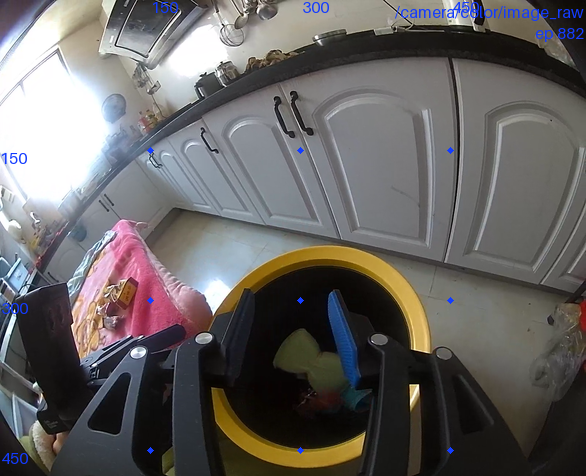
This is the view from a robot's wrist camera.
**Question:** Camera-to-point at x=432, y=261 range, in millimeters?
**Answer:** Roughly 656 mm from the viewpoint.

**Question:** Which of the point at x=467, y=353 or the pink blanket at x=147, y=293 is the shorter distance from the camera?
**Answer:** I'd say the pink blanket at x=147, y=293.

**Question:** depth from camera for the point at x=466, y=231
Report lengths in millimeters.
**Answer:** About 468 mm from the camera.

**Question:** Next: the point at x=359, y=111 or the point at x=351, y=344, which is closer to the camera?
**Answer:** The point at x=351, y=344 is closest.

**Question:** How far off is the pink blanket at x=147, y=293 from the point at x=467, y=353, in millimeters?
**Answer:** It's about 818 mm.

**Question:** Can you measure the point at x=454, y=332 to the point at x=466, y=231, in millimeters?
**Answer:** Looks like 317 mm.

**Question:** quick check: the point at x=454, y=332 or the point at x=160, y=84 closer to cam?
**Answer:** the point at x=454, y=332

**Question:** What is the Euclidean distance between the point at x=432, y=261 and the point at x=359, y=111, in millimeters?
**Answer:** ~539 mm

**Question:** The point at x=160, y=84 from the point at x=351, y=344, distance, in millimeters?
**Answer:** Around 2280 mm, point to point.

